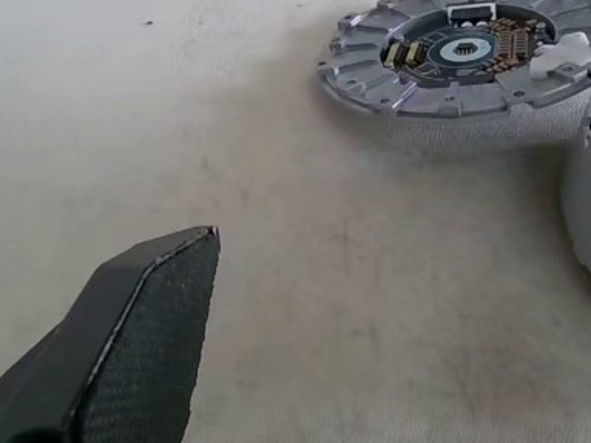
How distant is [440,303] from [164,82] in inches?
4.56

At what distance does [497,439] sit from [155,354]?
0.065 meters

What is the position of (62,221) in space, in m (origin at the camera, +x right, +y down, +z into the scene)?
(-0.058, 0.000, 0.159)

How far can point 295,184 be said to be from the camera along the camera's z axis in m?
0.156

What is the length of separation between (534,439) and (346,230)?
0.199 feet

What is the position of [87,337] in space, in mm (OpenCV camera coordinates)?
(-22, 12, 68)

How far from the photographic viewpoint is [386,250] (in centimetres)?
13.7

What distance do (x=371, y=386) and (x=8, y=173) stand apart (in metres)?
0.118

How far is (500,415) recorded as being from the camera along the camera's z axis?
0.109 m

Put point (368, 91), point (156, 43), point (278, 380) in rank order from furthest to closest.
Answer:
point (156, 43) → point (368, 91) → point (278, 380)

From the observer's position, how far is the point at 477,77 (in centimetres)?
15.2

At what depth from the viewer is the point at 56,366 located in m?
0.065

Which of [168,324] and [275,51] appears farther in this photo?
[275,51]

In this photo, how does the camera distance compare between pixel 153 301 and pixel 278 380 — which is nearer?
pixel 153 301

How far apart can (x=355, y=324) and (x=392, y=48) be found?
0.085m

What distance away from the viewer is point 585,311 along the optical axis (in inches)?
4.69

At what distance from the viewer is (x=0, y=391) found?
0.065 m

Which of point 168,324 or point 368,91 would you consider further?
point 368,91

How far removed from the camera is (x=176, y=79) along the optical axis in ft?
0.637

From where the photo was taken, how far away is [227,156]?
167 millimetres

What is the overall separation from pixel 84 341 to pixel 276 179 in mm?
96

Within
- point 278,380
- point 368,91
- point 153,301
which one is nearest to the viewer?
point 153,301

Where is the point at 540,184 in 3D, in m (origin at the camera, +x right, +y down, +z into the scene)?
(0.060, -0.009, 0.144)
